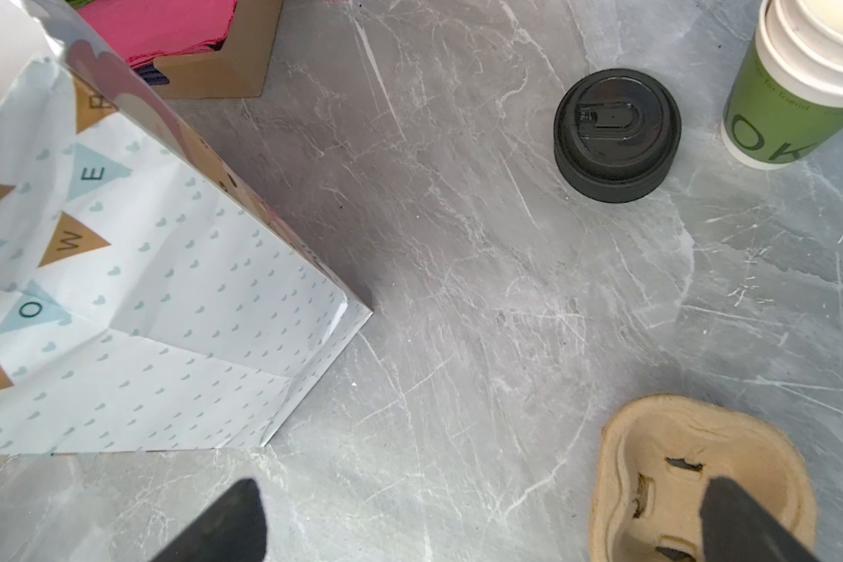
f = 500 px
Q: Bucketing x into two bins where bin 0 is the left half, which does the part of the white paper gift bag @ (54, 288) fall in, column 0 or column 1?
A: Column 0.
Q: Is the white paper gift bag @ (54, 288) neither left of the centre nor in the exact middle of the photo?
A: No.
